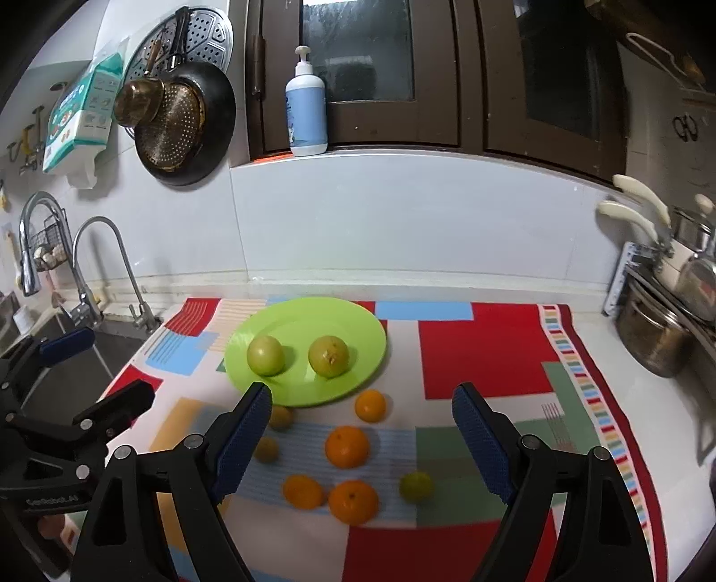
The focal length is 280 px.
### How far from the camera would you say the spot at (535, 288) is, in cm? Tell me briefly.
42 cm or so.

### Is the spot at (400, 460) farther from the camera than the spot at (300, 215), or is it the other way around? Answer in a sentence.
The farther one is the spot at (300, 215).

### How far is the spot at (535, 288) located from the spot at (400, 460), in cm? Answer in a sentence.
I get 38 cm.

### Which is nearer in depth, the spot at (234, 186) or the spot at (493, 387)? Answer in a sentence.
Pretty sure it's the spot at (493, 387).

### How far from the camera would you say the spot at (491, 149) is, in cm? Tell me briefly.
Maybe 38 cm.

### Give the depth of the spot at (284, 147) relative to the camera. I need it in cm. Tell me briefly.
Maybe 41 cm.

